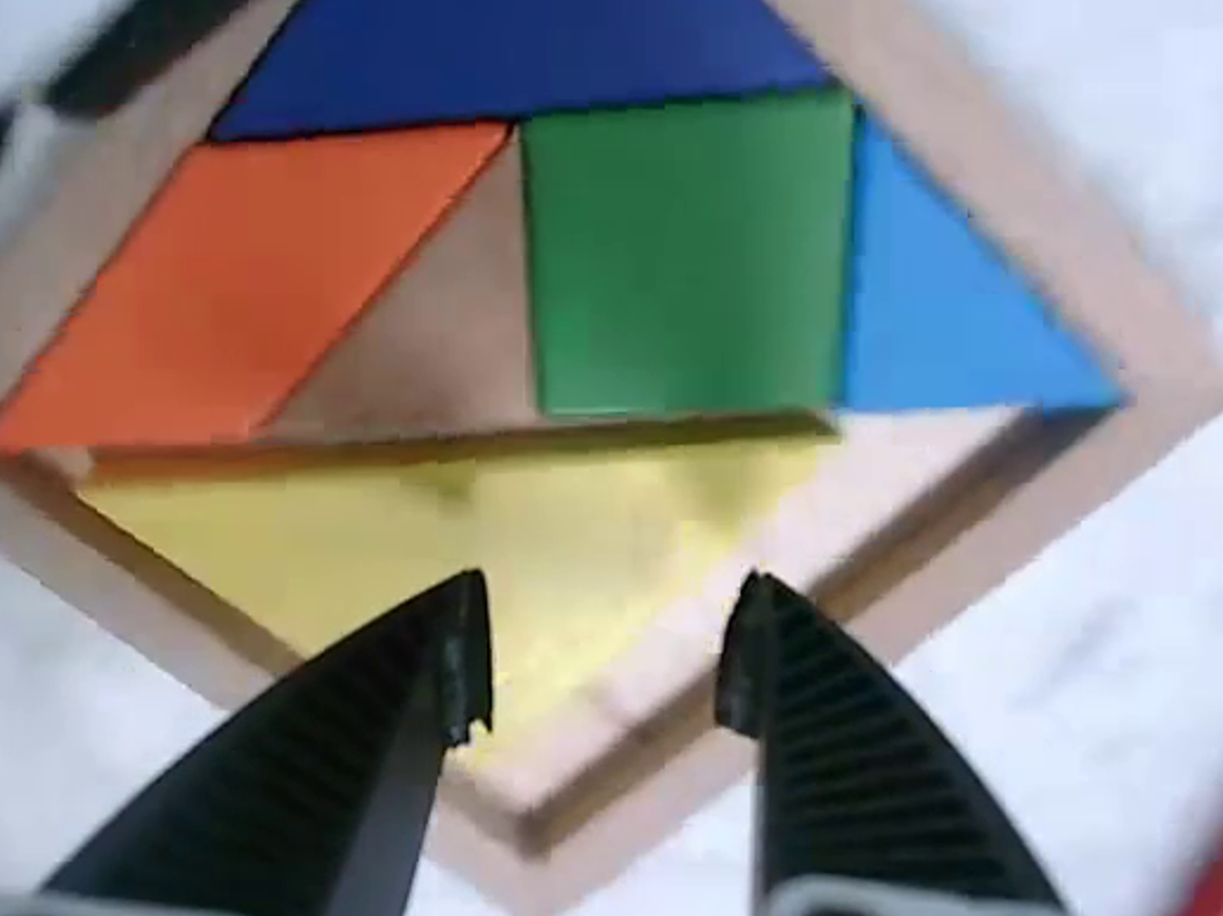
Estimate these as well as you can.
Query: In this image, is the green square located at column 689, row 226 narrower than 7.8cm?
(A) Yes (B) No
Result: (A)
